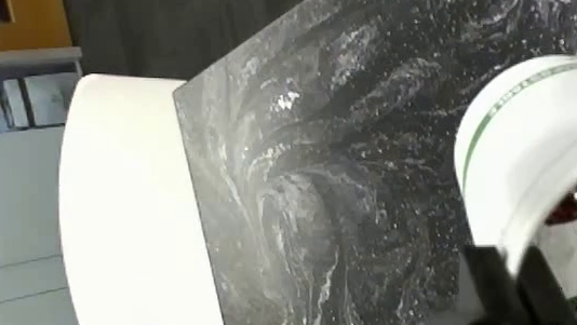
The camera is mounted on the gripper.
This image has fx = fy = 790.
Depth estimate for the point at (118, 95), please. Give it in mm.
953mm.

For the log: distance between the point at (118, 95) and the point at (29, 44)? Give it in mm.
2852mm.

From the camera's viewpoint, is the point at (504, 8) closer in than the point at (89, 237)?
Yes.

